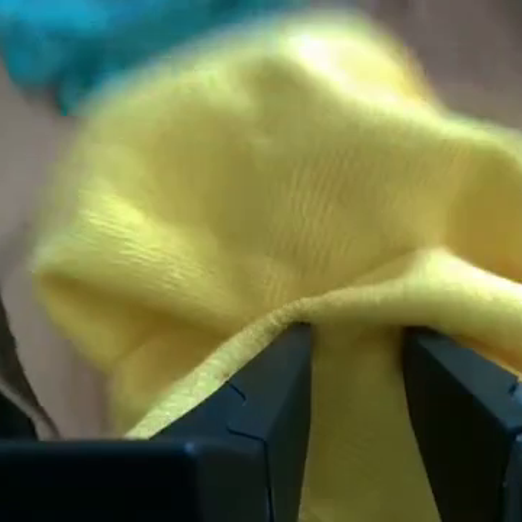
To face the yellow cloth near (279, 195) head-on, the hand should translate 2cm left and 3cm up.
